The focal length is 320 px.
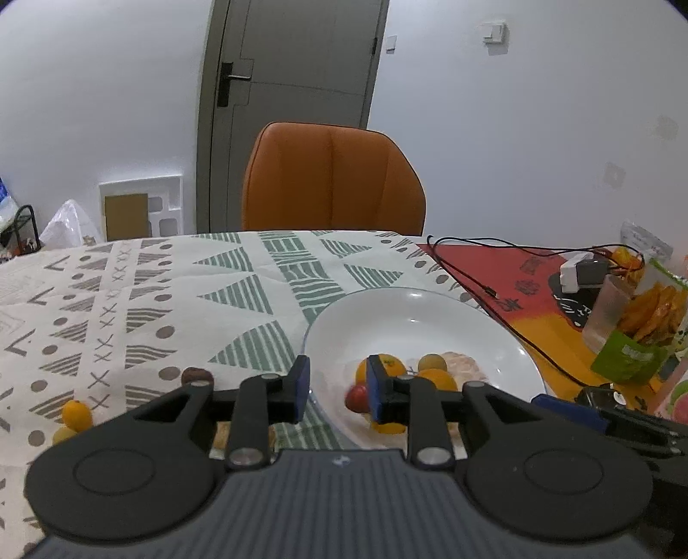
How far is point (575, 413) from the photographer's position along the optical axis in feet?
0.478

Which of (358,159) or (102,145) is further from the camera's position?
(102,145)

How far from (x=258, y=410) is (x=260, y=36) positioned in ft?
5.535

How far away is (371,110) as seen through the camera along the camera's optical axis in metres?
1.555

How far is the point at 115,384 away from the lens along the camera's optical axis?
0.197 meters

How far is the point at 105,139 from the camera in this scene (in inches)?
44.46

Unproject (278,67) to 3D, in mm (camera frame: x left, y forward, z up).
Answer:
(304, 1284, 1081)

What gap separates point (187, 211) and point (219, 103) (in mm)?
581

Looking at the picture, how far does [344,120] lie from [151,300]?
1581 millimetres

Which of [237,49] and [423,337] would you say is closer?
[423,337]

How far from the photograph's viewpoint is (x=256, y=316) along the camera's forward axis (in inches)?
11.91

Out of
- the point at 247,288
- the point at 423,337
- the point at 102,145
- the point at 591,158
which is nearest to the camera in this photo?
the point at 423,337

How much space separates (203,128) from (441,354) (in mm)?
1529

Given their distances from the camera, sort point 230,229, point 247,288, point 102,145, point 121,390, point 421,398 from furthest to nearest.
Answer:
point 230,229
point 102,145
point 247,288
point 121,390
point 421,398

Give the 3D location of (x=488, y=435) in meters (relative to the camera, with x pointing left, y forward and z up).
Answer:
(-0.035, 0.064, -0.035)

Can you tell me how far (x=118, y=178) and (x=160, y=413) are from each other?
170.0cm

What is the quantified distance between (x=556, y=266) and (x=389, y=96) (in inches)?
48.11

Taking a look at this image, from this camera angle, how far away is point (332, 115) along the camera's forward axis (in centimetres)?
152.1

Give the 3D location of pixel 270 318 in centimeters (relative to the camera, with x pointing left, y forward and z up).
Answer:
(6.8, 30.5, -3.1)

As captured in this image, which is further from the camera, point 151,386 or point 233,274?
point 233,274

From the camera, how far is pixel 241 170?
151.1 centimetres

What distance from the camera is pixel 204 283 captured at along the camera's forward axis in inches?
13.07

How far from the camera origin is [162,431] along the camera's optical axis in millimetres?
61
